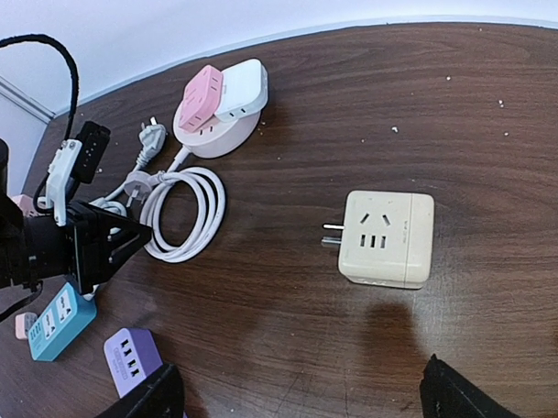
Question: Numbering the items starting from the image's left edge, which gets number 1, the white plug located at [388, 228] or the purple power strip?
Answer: the purple power strip

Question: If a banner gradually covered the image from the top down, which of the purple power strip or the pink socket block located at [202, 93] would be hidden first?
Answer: the pink socket block

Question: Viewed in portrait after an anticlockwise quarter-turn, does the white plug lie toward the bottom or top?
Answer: top

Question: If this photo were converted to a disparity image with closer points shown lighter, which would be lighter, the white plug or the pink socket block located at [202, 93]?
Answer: the white plug

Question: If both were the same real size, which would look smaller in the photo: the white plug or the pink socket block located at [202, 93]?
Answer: the pink socket block

